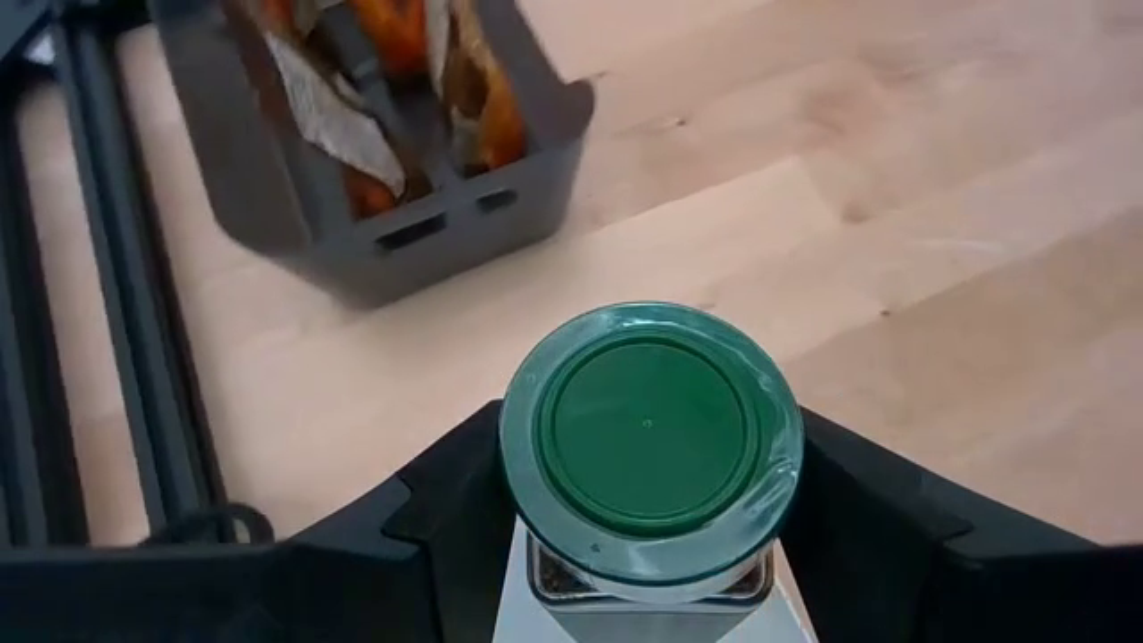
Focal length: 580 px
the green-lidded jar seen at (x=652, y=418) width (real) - 4 centimeters
